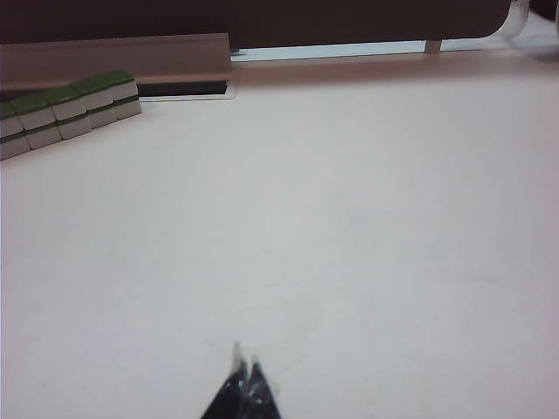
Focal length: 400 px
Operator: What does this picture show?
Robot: A mostly bare white surface with a stacked row of green-and-white blocks, like mahjong tiles, at the upper left, brown panels behind it, and dark gripper tips at the bottom edge.
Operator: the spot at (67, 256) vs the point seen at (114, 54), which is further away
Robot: The point seen at (114, 54)
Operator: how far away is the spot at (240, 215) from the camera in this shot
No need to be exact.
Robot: 328 mm
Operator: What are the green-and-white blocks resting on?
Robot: The white surface
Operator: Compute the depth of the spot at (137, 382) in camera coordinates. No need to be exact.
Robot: 215 mm
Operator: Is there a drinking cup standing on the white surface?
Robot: No, there isn't one.
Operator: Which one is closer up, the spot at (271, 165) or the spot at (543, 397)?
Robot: The spot at (543, 397)
